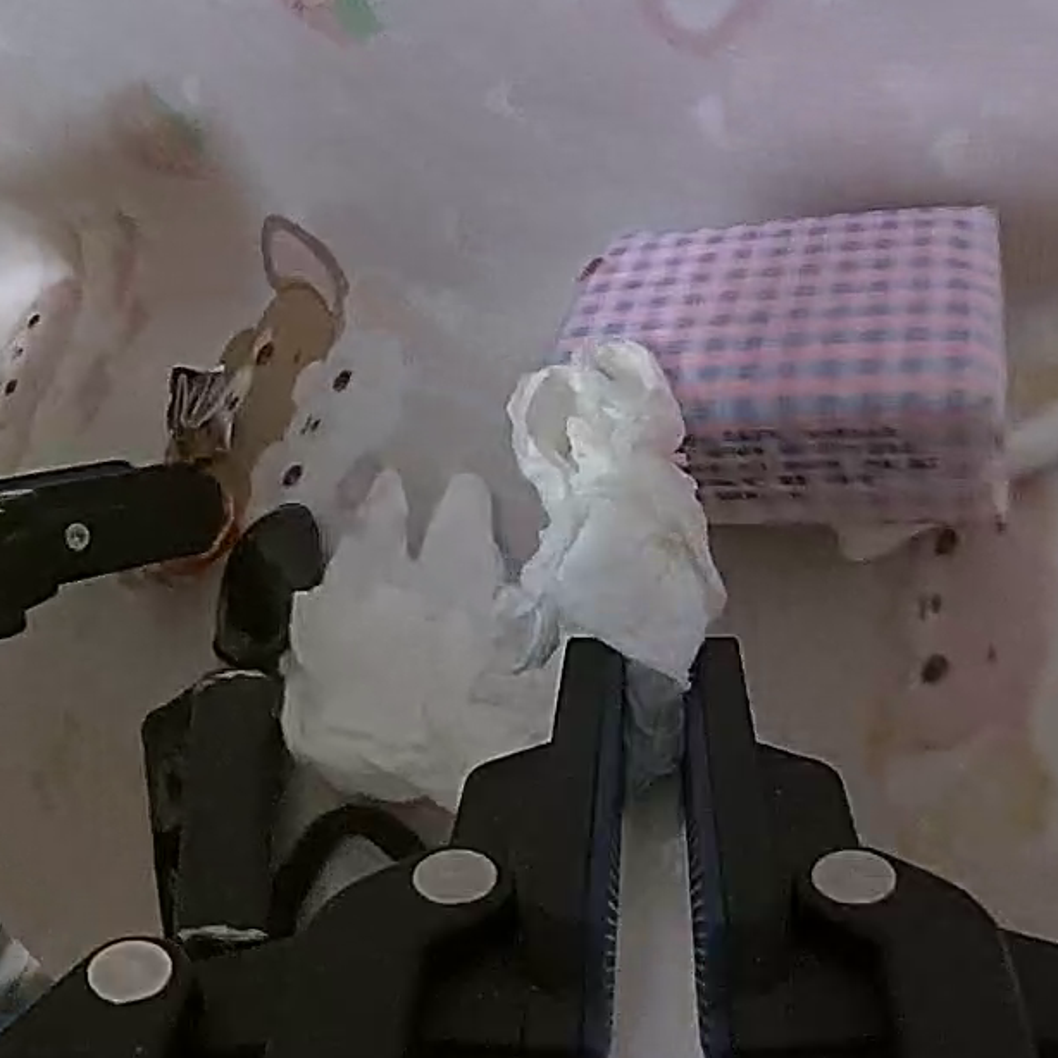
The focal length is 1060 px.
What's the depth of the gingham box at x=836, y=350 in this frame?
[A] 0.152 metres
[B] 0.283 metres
A
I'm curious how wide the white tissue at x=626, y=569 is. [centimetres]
2.0 centimetres.
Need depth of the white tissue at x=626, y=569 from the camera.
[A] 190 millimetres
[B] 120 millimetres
B
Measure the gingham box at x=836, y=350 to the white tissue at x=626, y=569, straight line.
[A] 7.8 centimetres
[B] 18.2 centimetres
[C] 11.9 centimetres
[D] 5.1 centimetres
D
